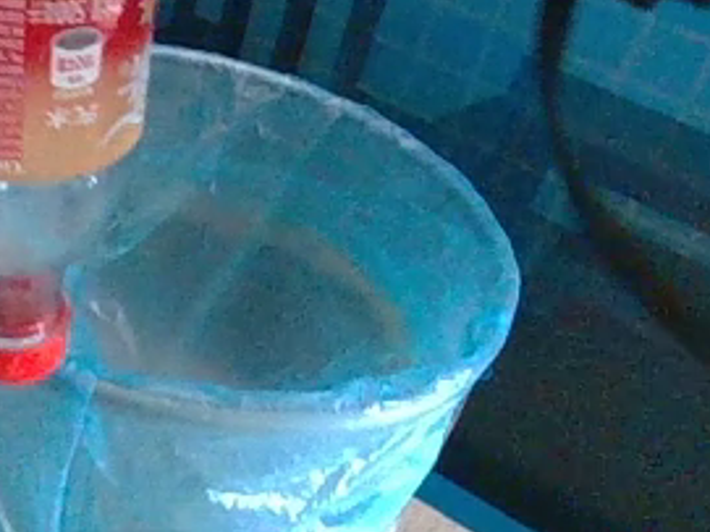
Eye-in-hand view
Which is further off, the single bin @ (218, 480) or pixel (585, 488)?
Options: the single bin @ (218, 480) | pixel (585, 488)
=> pixel (585, 488)
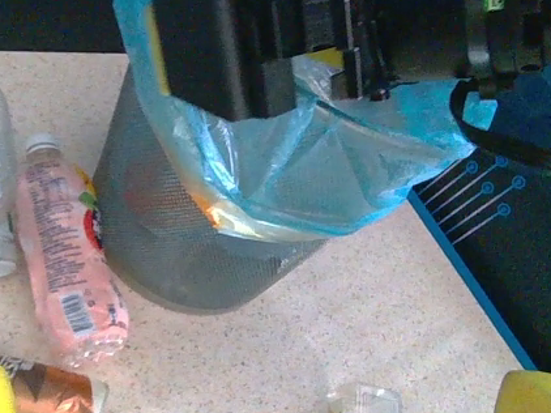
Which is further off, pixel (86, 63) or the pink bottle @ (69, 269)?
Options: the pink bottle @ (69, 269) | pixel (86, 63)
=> pixel (86, 63)
